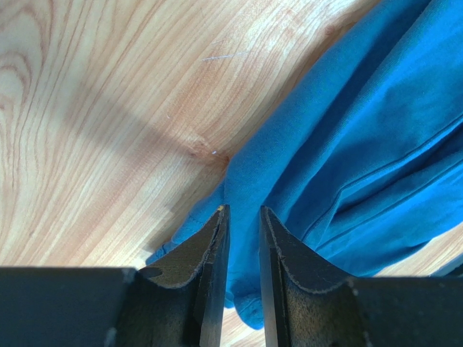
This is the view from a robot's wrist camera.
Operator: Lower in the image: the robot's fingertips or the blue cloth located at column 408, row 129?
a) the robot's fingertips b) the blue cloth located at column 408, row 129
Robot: a
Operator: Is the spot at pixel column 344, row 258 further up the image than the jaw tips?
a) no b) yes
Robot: a
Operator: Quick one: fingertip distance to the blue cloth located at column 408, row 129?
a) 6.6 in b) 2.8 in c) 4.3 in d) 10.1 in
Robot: c
